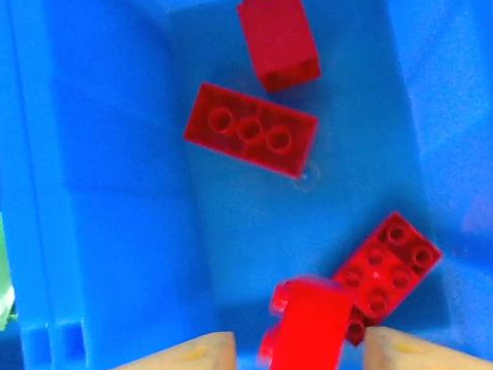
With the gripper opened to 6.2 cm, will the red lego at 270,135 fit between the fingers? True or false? true
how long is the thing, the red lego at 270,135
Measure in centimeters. 6.4
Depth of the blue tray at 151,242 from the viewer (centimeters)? 16.8
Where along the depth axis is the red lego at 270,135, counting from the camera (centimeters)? 20.6
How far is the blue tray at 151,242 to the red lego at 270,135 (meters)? 0.079
